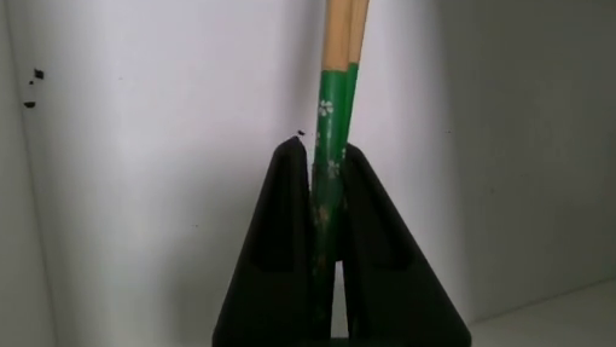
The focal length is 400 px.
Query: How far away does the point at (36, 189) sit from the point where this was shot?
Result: 15.1cm
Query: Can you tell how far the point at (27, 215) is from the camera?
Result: 14.2cm
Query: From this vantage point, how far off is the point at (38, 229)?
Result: 15.1cm
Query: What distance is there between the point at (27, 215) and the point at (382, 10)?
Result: 18.1cm
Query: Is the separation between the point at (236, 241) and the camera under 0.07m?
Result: nope
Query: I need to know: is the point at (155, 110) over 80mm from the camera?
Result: yep
